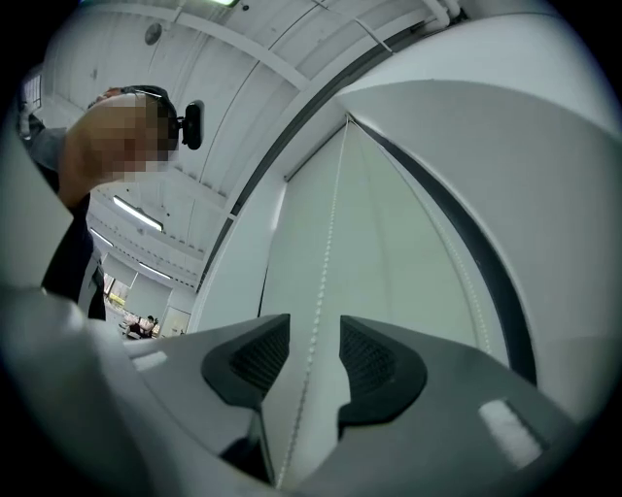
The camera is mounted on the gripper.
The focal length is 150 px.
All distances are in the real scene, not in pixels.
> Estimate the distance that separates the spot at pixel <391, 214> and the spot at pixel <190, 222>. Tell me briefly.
Just about 2795 mm.
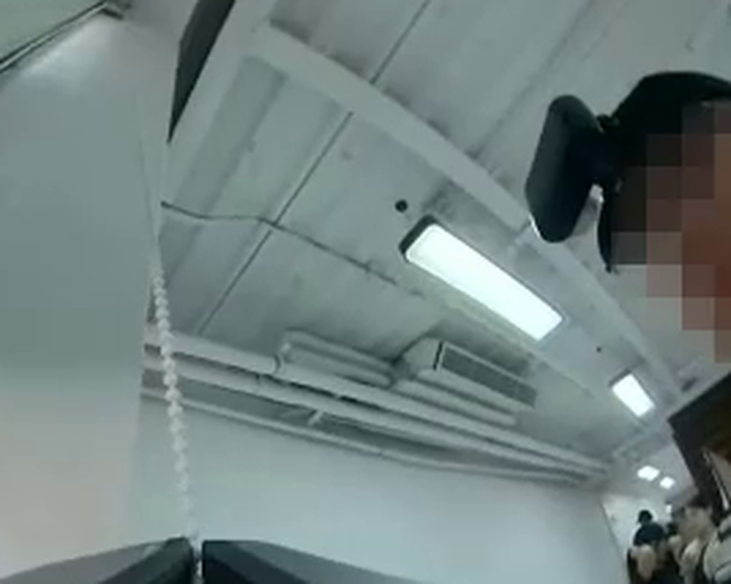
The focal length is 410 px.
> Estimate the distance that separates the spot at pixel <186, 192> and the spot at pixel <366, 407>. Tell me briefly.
Just about 1472 mm.
